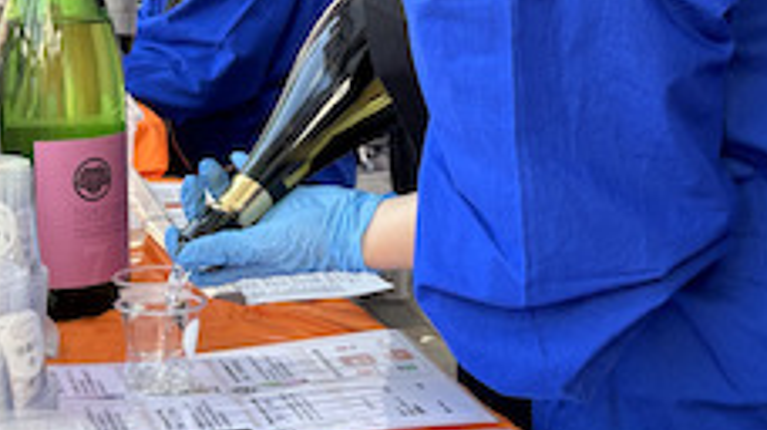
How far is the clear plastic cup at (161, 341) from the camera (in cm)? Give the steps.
Edges: (171, 273), (171, 395)
Physical size ≈ 10.3 cm
Apparent size = 395 − 273 = 122 px
Focal length ≈ 1510 px
Distance from the camera = focal length × physical size / apparent size = 1510 × 10.3 / 122 = 127.5 cm
